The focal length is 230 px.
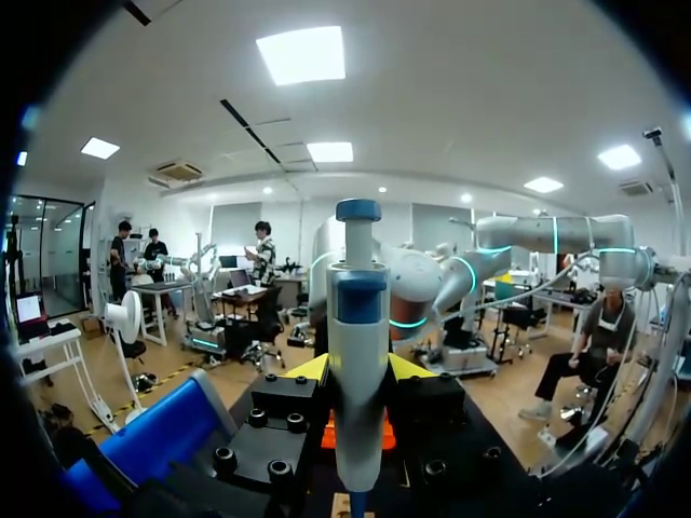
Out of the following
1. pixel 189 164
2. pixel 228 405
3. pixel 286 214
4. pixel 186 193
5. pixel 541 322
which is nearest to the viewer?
pixel 228 405

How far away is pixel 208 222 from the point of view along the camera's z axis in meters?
5.326

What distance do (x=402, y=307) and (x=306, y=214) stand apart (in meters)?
5.229

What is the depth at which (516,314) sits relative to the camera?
2363mm

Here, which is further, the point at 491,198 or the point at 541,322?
the point at 491,198

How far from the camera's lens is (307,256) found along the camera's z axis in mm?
5260

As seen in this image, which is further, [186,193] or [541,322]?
[186,193]

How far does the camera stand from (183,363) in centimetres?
182.2

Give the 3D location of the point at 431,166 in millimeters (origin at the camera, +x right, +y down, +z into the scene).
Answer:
(1196, -1646, 3253)

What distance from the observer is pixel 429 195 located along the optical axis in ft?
14.881

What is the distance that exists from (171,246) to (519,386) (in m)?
6.624

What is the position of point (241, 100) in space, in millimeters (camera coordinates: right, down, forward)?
(-1074, -1584, 1505)

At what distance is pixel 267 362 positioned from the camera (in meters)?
2.234

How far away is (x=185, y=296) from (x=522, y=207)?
7.244 m

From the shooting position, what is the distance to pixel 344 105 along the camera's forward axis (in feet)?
5.880

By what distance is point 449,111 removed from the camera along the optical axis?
1721mm

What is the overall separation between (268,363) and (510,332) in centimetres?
363.8

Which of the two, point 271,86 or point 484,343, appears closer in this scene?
point 271,86

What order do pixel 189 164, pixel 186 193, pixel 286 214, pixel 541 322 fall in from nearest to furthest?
1. pixel 189 164
2. pixel 541 322
3. pixel 186 193
4. pixel 286 214

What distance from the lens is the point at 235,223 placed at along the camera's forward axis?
17.434 feet

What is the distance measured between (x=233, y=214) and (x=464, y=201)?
5702 millimetres

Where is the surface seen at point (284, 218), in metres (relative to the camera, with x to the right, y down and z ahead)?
(-1.732, -1.247, 5.271)

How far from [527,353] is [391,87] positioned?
11.313 ft
